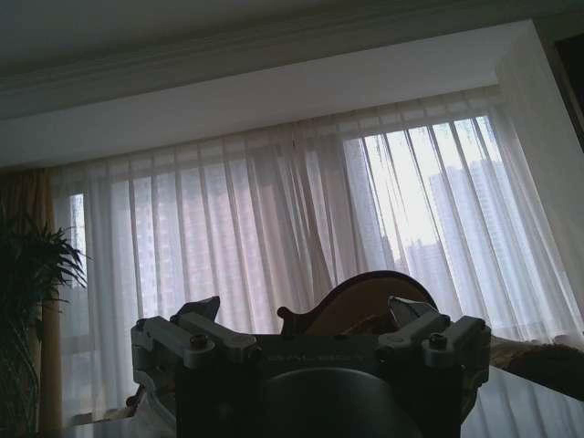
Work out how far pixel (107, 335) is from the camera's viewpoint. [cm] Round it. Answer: 254 cm
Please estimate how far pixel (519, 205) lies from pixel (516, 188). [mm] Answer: 132 mm
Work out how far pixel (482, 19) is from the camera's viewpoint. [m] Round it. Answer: 1.87 m
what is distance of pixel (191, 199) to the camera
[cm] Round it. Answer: 273 cm
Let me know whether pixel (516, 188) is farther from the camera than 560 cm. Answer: no
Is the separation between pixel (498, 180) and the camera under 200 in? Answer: yes
